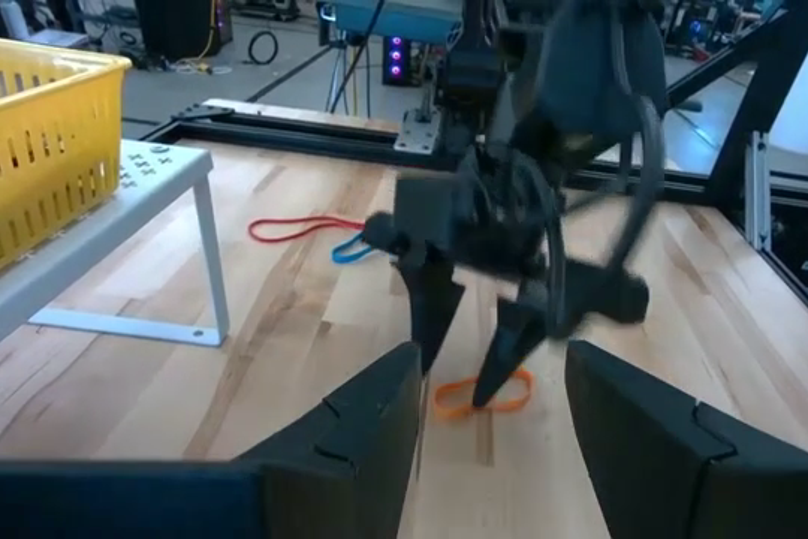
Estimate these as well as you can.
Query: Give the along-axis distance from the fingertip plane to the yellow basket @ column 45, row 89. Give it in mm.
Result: 79 mm
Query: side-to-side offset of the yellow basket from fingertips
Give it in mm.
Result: Left 151 mm
